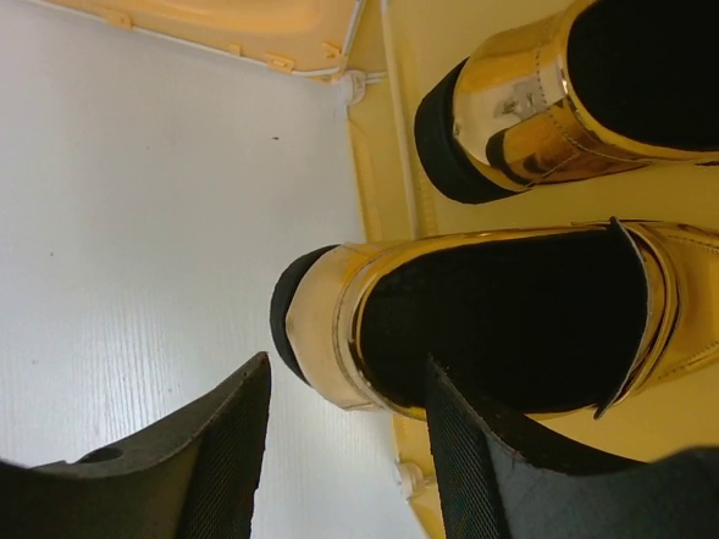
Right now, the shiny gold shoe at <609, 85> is thirteen centimetres from the gripper tips.
